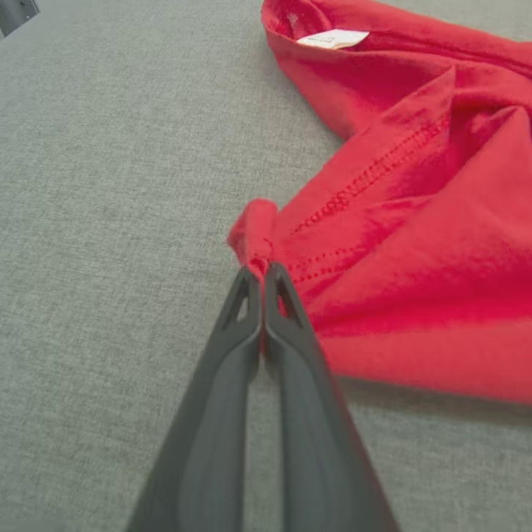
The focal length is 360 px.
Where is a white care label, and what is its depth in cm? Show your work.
Pixel: (332, 39)
Endpoints: (300, 39), (363, 39)
Size in the image = 363 − 300 = 63 px
Physical size ≈ 3.5 cm
Distance = focal length × physical size ÷ size in the image = 360 × 3.5 ÷ 63 = 20.0 cm
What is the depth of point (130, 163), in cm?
18.3
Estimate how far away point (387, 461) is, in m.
0.12
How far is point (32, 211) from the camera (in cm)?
17.1
